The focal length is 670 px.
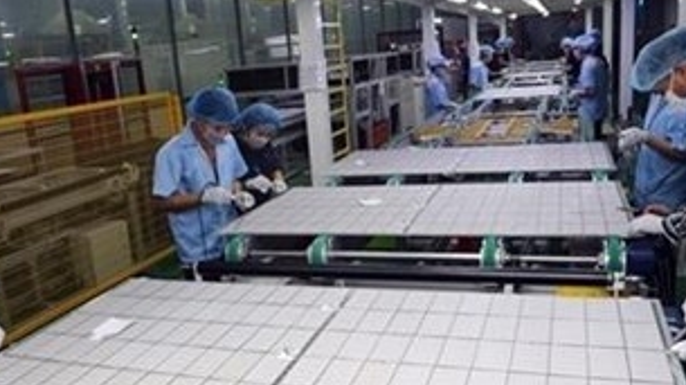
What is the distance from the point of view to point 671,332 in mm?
1963

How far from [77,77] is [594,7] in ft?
64.6

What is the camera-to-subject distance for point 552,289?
2609 millimetres

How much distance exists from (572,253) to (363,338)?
72.0 inches

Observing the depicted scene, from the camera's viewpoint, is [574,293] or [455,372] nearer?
[455,372]

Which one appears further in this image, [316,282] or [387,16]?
[387,16]

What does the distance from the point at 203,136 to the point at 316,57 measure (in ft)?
12.5

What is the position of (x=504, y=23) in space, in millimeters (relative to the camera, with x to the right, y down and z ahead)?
(5949, -6181, 25684)

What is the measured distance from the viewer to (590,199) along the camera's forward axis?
3476 mm

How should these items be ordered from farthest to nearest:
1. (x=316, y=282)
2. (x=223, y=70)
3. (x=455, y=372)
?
(x=223, y=70), (x=316, y=282), (x=455, y=372)

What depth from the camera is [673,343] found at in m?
1.81

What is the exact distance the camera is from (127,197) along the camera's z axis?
18.6ft

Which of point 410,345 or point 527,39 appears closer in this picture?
point 410,345

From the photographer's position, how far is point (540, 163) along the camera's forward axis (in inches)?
184

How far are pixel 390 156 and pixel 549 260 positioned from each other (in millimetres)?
2785

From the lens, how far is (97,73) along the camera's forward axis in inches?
227

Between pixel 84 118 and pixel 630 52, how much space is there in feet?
32.5

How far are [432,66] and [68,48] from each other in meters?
7.33

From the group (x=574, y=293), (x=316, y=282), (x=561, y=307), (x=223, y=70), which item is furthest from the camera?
(x=223, y=70)

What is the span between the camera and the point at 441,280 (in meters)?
2.70

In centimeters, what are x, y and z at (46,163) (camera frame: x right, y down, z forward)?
(-210, -20, 465)

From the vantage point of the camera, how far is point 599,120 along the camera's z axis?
9.37 metres

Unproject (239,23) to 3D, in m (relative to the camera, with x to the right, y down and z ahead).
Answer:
(-1.41, -2.25, 9.14)
